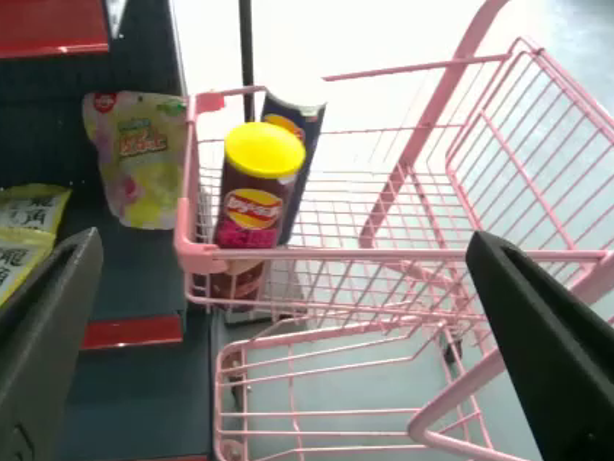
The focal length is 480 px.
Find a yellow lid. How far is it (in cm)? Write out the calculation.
Pixel: (265, 150)
Endpoints: (224, 150), (304, 150)
Span in the image = 304 - 224 = 80 px
Real span ~ 6.7 cm
Distance from the camera = focal length * real span / span in the image = 480 * 6.7 / 80 = 40.2 cm
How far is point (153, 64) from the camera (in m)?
0.687
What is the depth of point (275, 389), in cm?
112.9
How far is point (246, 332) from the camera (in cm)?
126.4
